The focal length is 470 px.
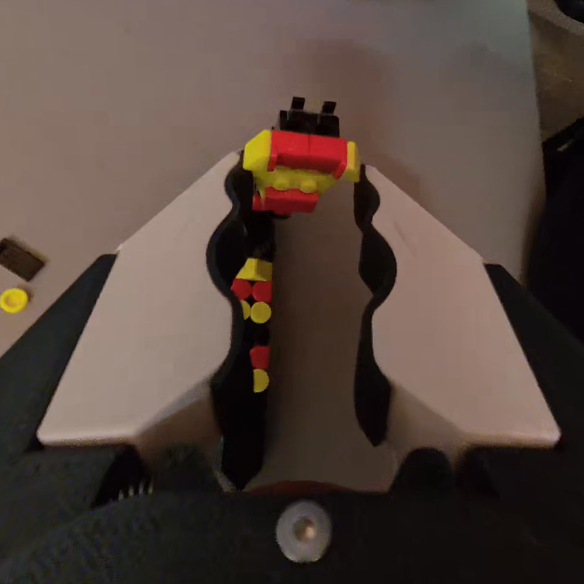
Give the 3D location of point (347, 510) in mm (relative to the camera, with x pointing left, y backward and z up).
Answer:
(-6, -57, -23)

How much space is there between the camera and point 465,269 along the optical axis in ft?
0.298

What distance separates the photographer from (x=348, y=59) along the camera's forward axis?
0.235m

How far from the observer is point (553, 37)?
1457mm

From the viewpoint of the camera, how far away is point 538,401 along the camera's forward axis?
0.070 meters

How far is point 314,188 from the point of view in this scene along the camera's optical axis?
13.0 centimetres

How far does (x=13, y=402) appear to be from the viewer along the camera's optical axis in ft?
0.239

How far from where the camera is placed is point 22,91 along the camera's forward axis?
17.8cm

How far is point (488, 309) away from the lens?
8.3 cm

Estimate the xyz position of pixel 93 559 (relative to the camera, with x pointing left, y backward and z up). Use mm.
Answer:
(20, -54, -26)

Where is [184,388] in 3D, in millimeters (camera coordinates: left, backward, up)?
(15, -73, -13)

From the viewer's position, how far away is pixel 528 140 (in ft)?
0.871
